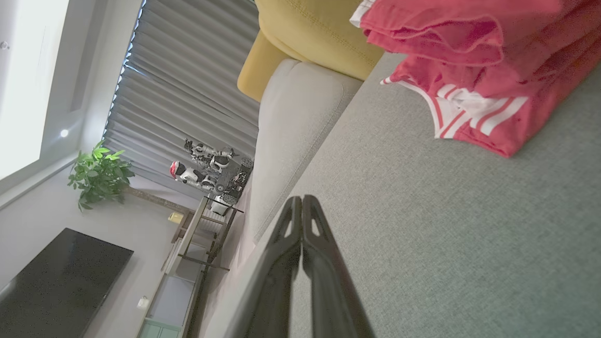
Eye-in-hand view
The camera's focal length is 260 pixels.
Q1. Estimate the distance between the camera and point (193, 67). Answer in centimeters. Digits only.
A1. 353.9

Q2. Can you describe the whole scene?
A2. The tilted view shows a living room from a grey fabric sofa, with the dark tips of a gripper at the bottom. Red cloth with white stripes lies on the seat near yellow and pale cushions. Behind are a leafy green plant, a dark screen, a narrow stand and a window with grey curtains or blinds.

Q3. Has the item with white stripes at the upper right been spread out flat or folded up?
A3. Folded up

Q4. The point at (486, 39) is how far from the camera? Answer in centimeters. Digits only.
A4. 12.0

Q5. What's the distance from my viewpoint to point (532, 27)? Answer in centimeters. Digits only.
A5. 10.7

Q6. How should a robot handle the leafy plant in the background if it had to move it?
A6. Support its base, avoid crushing leaves

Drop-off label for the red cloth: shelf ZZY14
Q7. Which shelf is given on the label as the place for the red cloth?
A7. The red cloth should go on shelf ZZY14.

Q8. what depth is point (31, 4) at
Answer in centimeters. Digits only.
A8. 208.6

